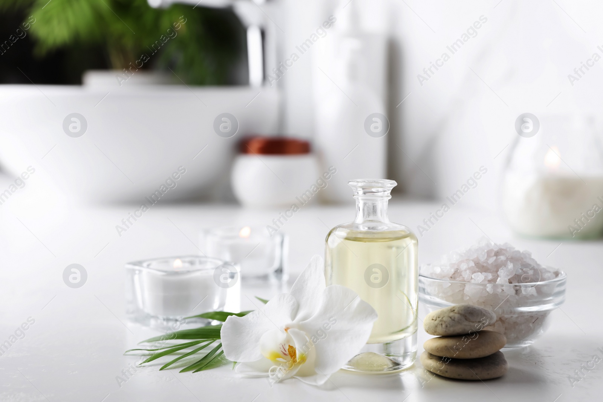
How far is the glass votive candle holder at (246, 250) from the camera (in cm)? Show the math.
Endpoints: (204, 251), (288, 255)
True size ~ 6.4 cm
Size in the image = sqrt((288 - 204)**2 + (255 - 251)**2) = 84 px
Focal length ~ 1220 px
Distance from the camera = focal length * true size / size in the image = 1220 * 6.4 / 84 = 93.0 cm
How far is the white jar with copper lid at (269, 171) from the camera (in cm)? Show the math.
Endpoints: (230, 173), (320, 173)
True size ~ 11.9 cm
Size in the image = 320 - 230 = 90 px
Distance from the camera = focal length * true size / size in the image = 1220 * 11.9 / 90 = 161.3 cm
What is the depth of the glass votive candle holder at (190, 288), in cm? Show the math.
Endpoints: (126, 295), (240, 287)
True size ~ 7.1 cm
Size in the image = sqrt((240 - 126)**2 + (295 - 287)**2) = 114 px
Distance from the camera = focal length * true size / size in the image = 1220 * 7.1 / 114 = 76.0 cm
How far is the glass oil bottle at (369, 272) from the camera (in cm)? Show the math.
Endpoints: (371, 179), (371, 373)
True size ~ 10.9 cm
Size in the image = 373 - 179 = 194 px
Distance from the camera = focal length * true size / size in the image = 1220 * 10.9 / 194 = 68.5 cm
